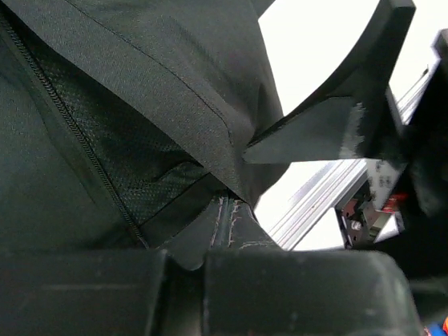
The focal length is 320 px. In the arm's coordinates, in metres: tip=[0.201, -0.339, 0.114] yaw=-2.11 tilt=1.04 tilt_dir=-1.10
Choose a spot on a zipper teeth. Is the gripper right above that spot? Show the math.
Zipper teeth: pixel (11, 32)
Where the gripper would land: (230, 198)
Error right in the picture ≈ -0.073 m
Error up in the picture ≈ 0.085 m
Picture right, in the arm's axes = (cos(yaw), sin(yaw)) = (cos(-2.11), sin(-2.11)) = (-0.513, -0.858)
Picture up, in the arm's axes = (-sin(yaw), cos(yaw)) = (0.858, -0.513)
Move = error right × picture right + error up × picture up = -0.073 × (-0.513, -0.858) + 0.085 × (0.858, -0.513) = (0.110, 0.019) m
Target = tip + move = (0.201, -0.339) + (0.110, 0.019) = (0.311, -0.320) m
Distance to move = √(0.110² + 0.019²) = 0.112 m
Lined up (within 0.02 m)? 0.112 ≥ 0.02, so no
